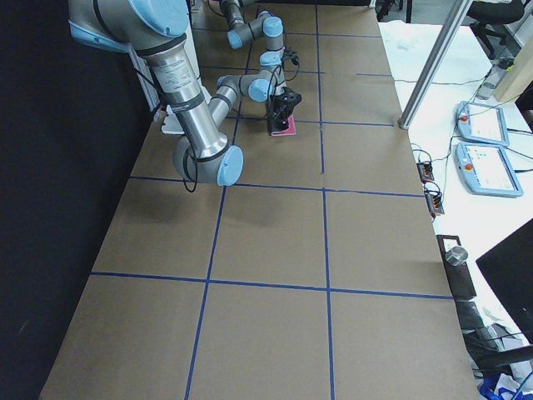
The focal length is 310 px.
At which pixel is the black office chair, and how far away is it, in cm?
(495, 13), 297.0 cm
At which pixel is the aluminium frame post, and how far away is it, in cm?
(456, 13), 101.8 cm
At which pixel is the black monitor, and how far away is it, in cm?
(508, 267), 88.1 cm
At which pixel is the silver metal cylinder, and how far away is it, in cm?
(456, 255), 108.3 cm
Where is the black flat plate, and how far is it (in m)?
(460, 278), 1.064 m
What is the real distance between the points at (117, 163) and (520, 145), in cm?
192.6
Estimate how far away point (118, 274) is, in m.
1.03
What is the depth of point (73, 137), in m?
1.01
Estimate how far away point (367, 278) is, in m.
1.03
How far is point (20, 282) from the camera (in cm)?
84.6
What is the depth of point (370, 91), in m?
1.60
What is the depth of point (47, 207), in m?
0.93
